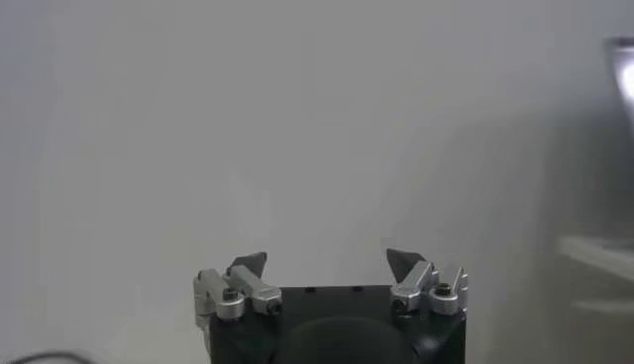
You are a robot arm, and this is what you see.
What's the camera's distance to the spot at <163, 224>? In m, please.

about 0.439 metres

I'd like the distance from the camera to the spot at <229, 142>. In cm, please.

about 42.3 centimetres

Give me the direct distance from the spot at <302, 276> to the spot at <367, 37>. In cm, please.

about 32.8 centimetres

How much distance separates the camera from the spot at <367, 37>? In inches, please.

about 16.2 inches

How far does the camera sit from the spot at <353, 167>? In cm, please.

about 43.8 centimetres

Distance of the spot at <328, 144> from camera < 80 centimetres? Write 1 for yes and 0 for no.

1

